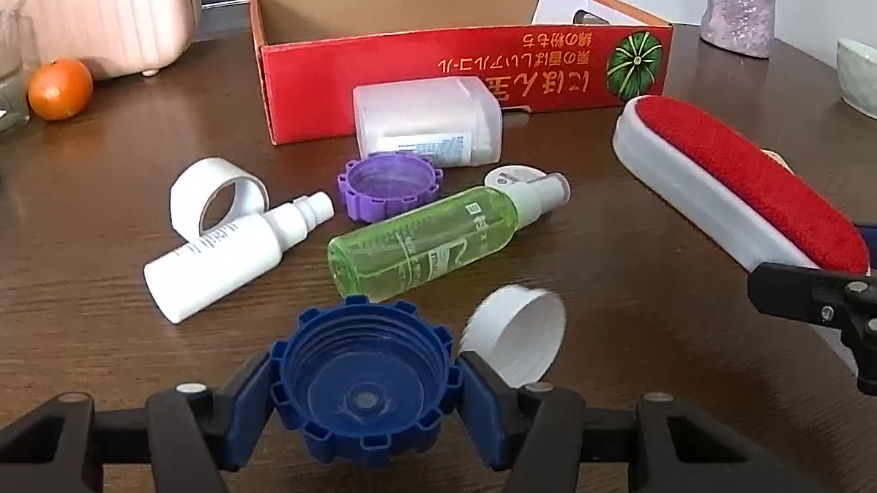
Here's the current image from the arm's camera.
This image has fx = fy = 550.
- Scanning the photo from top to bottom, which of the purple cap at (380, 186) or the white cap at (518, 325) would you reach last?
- the white cap
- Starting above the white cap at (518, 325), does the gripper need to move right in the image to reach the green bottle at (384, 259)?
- no
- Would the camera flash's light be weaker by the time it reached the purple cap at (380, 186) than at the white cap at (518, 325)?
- yes
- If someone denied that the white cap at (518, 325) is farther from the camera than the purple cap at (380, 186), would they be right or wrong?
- right
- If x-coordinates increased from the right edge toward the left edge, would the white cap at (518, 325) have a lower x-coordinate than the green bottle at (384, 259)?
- yes
